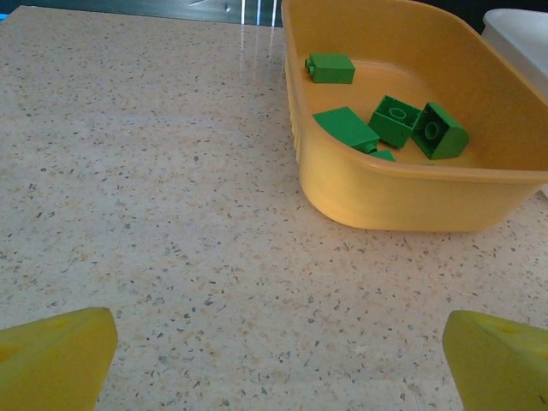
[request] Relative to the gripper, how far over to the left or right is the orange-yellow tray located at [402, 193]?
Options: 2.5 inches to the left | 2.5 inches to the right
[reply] 2.5 inches to the right
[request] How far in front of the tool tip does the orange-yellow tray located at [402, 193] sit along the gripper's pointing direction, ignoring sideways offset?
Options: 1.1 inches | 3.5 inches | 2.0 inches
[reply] 3.5 inches
